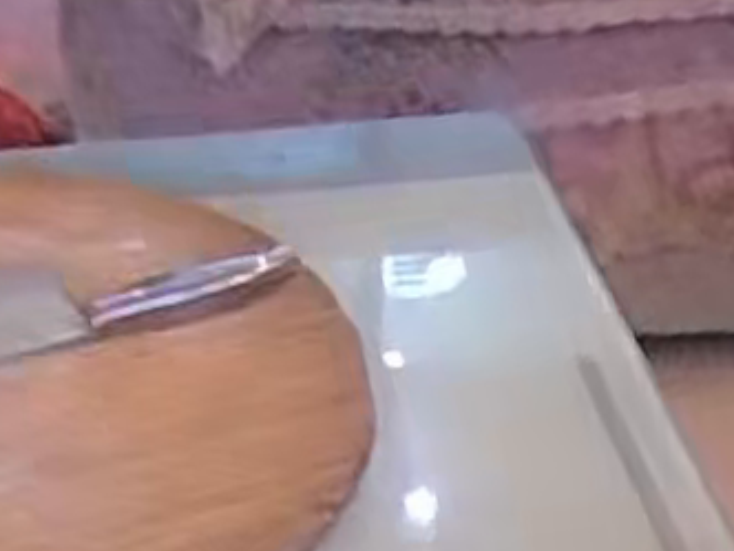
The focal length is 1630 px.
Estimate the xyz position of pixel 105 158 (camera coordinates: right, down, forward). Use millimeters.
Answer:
(-163, -73, 1012)

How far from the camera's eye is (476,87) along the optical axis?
1495mm

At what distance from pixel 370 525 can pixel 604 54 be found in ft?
2.57

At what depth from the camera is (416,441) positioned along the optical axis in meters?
0.83

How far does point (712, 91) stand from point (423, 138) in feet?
1.82

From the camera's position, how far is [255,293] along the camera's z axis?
874 mm

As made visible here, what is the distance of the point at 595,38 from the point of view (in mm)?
1489

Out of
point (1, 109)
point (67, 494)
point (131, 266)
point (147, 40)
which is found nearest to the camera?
point (67, 494)

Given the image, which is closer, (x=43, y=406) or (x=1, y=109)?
(x=43, y=406)

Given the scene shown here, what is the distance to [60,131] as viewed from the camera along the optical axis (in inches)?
74.14

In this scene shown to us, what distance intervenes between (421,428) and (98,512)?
0.605 ft

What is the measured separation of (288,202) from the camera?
1037mm

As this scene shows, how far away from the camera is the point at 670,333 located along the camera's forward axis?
1620 mm

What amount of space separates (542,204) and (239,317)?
0.28 metres

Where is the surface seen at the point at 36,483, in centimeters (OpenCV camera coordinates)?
(-15.3, 9.6, 74.5)

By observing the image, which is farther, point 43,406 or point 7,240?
point 7,240

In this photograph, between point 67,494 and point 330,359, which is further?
point 330,359

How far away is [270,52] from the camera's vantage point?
4.739 feet

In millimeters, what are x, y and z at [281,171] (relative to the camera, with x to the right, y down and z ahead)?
(-53, -65, 1028)

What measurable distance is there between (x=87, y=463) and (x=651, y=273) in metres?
0.92

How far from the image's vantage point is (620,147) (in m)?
1.51

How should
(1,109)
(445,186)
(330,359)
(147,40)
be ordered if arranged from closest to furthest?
1. (330,359)
2. (445,186)
3. (147,40)
4. (1,109)

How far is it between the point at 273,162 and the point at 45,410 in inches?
11.52
